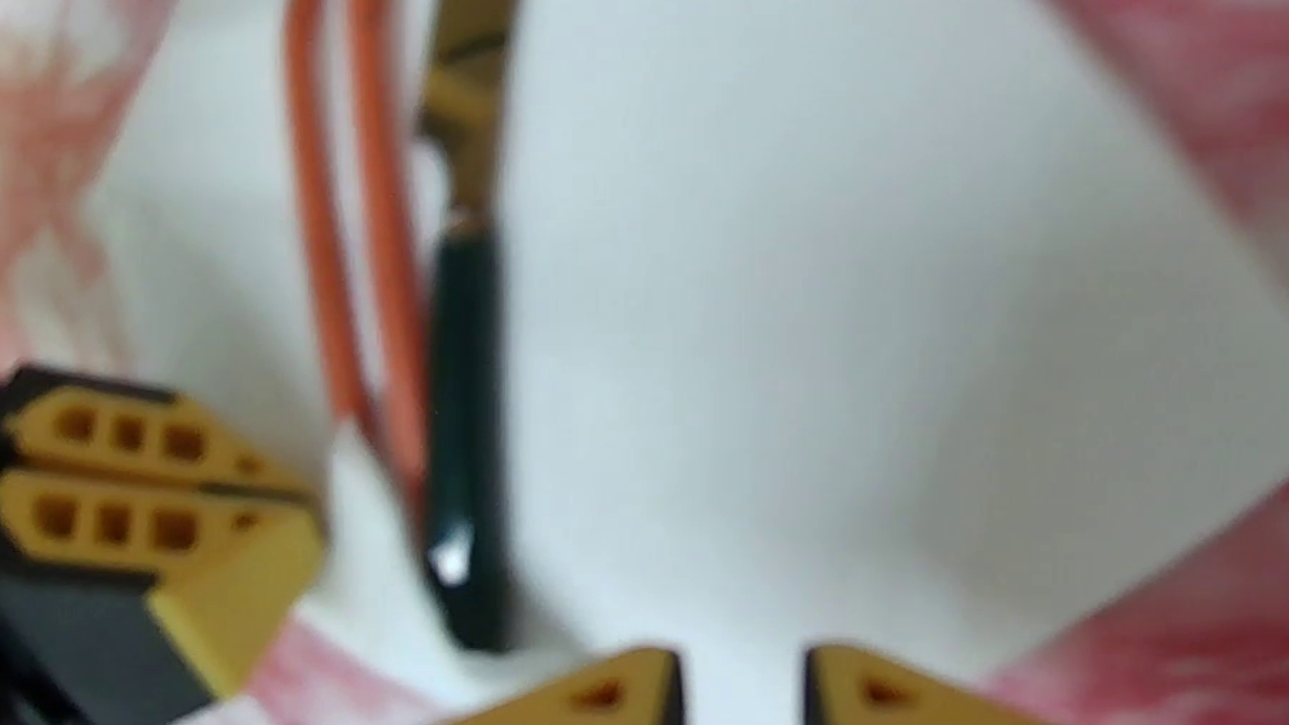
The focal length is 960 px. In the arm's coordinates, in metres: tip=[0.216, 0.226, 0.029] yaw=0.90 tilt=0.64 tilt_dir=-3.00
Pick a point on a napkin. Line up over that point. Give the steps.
Napkin: at (892, 344)
Going straight down, the gripper lands at: (871, 593)
Gap right in the image ≈ 0.002 m
Gap up in the image ≈ 0.034 m
Image right, in the arm's axes = (cos(yaw), sin(yaw)) = (cos(0.90), sin(0.90)) = (0.622, 0.783)
Image up, in the arm's axes = (-sin(yaw), cos(yaw)) = (-0.783, 0.622)
Move = gap right × image right + gap up × image up = 0.002 × (0.622, 0.783) + 0.034 × (-0.783, 0.622) = (-0.025, 0.023) m
New position = tip + move = (0.216, 0.226) + (-0.025, 0.023) = (0.191, 0.249) m
Distance to move = √((-0.025)² + 0.023²) = 0.034 m
Already lined up (within 0.02 m)? 0.034 ≥ 0.02, so no
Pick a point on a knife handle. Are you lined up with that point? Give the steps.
Knife handle: at (467, 505)
Going straight down, the gripper lands at: (871, 593)
Gap right in the image ≈ -0.064 m
Gap up in the image ≈ 0.003 m
Image right, in the arm's axes = (cos(yaw), sin(yaw)) = (cos(0.90), sin(0.90)) = (0.622, 0.783)
Image up, in the arm's axes = (-sin(yaw), cos(yaw)) = (-0.783, 0.622)
Move = gap right × image right + gap up × image up = -0.064 × (0.622, 0.783) + 0.003 × (-0.783, 0.622) = (-0.042, -0.048) m
New position = tip + move = (0.216, 0.226) + (-0.042, -0.048) = (0.174, 0.178) m
Distance to move = √((-0.042)² + (-0.048)²) = 0.064 m
Lined up (within 0.02 m)? 0.064 ≥ 0.02, so no
